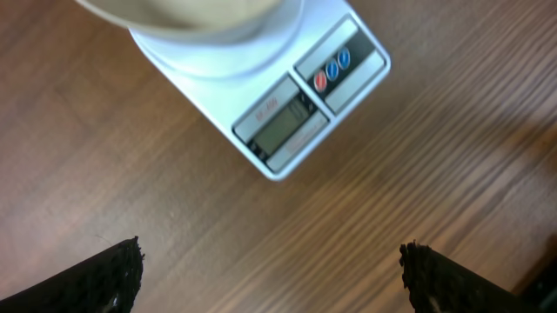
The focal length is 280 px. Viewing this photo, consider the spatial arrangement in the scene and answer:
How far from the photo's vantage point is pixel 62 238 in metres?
0.244

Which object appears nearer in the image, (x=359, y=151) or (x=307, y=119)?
(x=307, y=119)

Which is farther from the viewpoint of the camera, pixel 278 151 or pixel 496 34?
pixel 496 34

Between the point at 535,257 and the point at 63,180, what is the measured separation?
46.0 cm

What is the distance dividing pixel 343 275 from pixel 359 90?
17.2cm

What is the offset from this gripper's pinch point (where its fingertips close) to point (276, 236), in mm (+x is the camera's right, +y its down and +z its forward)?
(-2, 39, 166)

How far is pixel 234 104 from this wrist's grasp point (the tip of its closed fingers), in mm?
160

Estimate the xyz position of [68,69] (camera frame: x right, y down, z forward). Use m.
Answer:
(-0.182, -0.075, 0.240)

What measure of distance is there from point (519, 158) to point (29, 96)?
0.460 meters

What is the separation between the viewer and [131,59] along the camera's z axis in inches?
9.64

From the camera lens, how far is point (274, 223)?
261 millimetres

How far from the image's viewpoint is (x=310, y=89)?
23.9 centimetres

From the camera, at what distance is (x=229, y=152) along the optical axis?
0.837 ft

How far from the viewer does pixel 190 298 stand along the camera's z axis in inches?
10.09

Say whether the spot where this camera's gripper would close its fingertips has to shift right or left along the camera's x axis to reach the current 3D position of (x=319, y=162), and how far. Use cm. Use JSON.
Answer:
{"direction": "right", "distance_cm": 3.9}

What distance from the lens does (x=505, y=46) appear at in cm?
27.6

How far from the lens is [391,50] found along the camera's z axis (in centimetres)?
26.6

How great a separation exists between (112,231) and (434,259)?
10.10 inches

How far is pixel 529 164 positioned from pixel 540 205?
44mm

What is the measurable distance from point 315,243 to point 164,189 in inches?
5.78

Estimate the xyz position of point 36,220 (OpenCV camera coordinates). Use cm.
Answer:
(-21.0, 5.5, 24.2)

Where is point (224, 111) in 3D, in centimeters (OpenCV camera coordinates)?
(-4.4, -3.7, 23.0)

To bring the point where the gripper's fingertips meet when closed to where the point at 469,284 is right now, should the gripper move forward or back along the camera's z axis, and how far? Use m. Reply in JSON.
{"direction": "back", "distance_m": 0.027}

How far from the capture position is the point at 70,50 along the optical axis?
240mm

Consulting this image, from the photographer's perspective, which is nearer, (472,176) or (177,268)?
(177,268)
